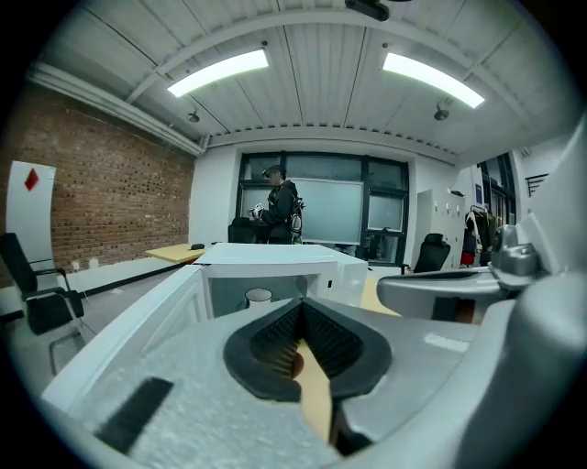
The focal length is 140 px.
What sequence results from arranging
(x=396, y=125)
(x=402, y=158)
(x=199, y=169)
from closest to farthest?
(x=396, y=125) → (x=402, y=158) → (x=199, y=169)

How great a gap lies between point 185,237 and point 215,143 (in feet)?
7.788

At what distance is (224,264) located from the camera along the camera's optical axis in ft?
0.863

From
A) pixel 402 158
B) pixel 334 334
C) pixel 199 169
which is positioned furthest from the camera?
pixel 199 169

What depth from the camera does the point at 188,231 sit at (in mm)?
2953

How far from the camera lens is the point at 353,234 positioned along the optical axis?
100.91 inches

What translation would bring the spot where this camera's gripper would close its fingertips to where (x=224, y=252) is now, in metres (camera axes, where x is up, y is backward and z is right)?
(0.005, -0.235, -0.199)

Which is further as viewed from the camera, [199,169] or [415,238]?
[199,169]

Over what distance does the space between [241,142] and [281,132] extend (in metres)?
0.883

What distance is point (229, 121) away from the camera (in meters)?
2.074

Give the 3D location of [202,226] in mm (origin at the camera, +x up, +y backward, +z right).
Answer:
(174, -2860, -2167)

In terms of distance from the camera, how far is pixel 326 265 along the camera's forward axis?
344 mm

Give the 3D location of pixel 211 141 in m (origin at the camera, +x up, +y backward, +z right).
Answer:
(2.172, -2.590, -1.969)

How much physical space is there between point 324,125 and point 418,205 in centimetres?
221.9

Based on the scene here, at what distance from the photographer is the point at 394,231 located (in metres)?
2.333

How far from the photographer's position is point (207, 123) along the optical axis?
6.648ft

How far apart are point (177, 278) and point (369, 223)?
2795mm

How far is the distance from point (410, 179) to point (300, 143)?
7.371 ft

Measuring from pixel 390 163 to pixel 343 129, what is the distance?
1.155 meters

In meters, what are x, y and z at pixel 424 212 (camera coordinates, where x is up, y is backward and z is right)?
(0.353, -1.801, 2.126)

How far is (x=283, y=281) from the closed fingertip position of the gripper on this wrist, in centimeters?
43.7

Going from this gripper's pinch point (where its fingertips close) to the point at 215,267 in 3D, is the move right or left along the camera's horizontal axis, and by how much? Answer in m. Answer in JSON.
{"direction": "left", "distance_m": 0.173}

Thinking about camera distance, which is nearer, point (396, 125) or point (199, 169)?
point (396, 125)

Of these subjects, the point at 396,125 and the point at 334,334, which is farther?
the point at 396,125

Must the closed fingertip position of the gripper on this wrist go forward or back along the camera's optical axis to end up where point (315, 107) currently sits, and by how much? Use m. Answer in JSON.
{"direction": "forward", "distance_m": 1.593}

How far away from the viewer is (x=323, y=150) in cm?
251.0

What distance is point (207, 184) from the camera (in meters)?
2.758
